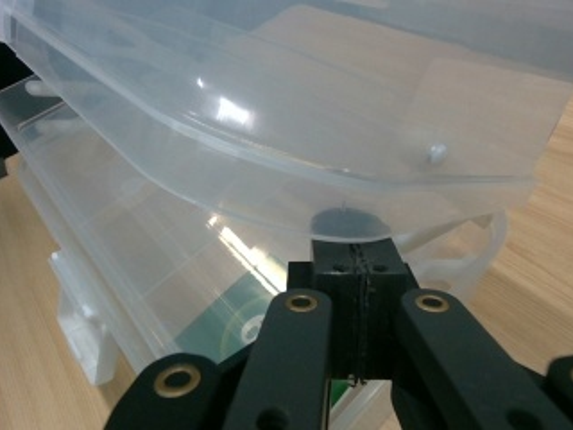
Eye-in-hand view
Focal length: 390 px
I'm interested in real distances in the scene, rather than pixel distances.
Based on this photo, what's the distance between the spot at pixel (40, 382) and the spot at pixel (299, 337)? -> The spot at pixel (299, 337) lies at a distance from the spot at pixel (40, 382) of about 31.8 centimeters.
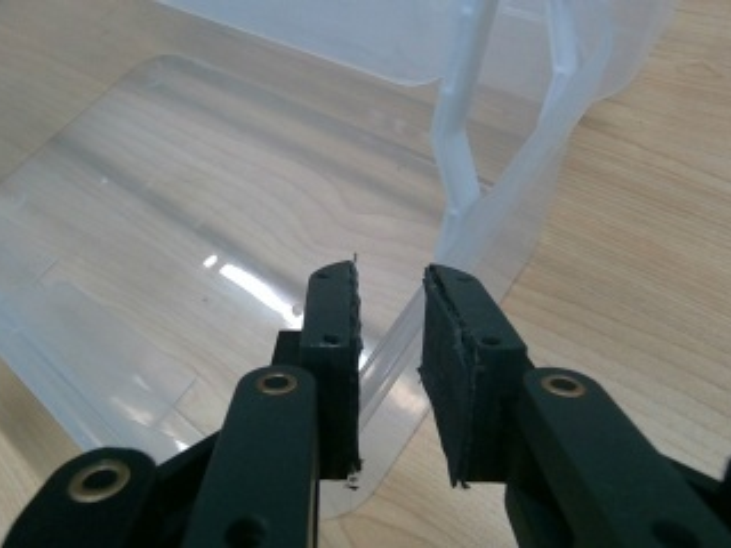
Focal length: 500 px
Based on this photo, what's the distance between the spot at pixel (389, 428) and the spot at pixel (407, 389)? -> The spot at pixel (407, 389) lies at a distance from the spot at pixel (389, 428) of about 1.7 centimeters.
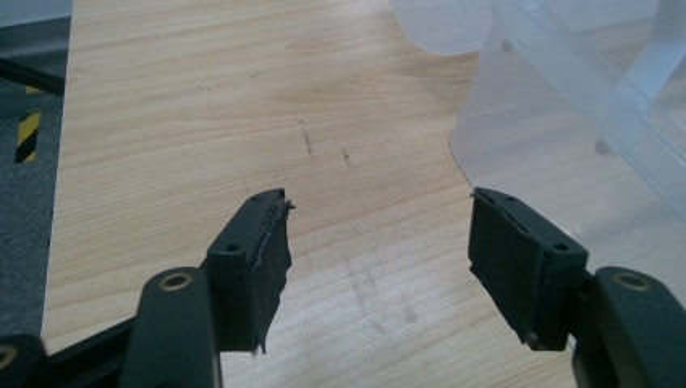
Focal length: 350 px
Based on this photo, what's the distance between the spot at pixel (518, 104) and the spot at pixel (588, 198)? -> The spot at pixel (588, 198) lies at a distance from the spot at pixel (518, 104) of about 5.0 centimeters.
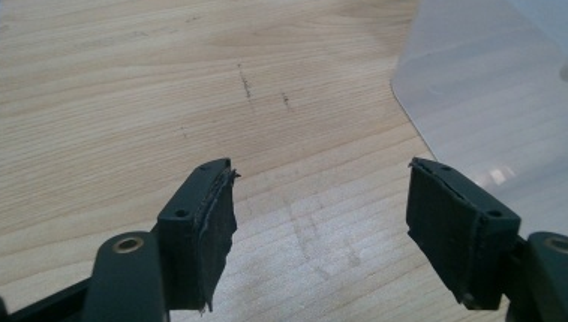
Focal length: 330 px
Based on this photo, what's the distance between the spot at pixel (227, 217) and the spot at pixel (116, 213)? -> The spot at pixel (116, 213) lies at a distance from the spot at pixel (227, 217) of about 9.8 centimeters.
